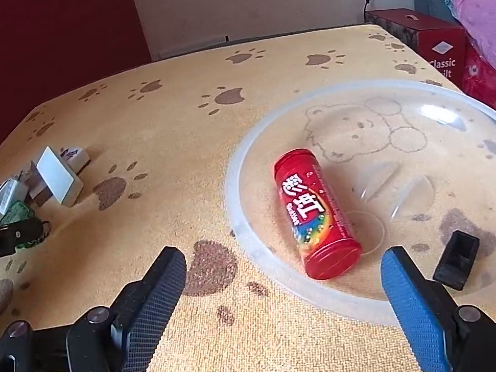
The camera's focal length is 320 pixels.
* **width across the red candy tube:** 0.03 metres
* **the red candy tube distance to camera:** 0.15 metres
